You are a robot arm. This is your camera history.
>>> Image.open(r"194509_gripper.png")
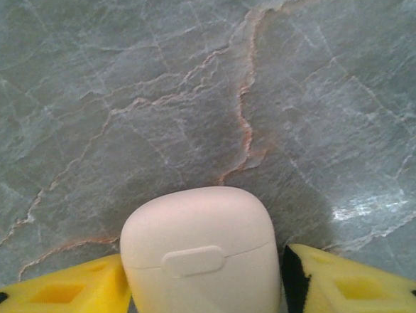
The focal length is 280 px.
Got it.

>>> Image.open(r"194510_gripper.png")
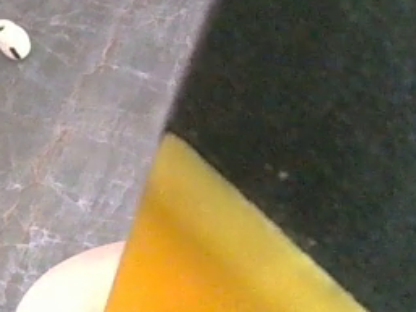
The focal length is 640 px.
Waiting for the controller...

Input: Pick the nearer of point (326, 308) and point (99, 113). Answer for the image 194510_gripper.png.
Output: Point (326, 308)
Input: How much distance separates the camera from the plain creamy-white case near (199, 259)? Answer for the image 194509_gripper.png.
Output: Approximately 2.9 inches
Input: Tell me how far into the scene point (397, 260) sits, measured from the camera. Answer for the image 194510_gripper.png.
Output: Approximately 1.7 inches
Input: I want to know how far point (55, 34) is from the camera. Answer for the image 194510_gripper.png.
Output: Approximately 13.2 inches
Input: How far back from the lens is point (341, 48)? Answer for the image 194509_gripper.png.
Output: Approximately 3.4 inches
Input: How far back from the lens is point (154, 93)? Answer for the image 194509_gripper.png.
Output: Approximately 3.5 inches
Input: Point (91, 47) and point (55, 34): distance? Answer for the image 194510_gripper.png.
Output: Approximately 0.8 inches
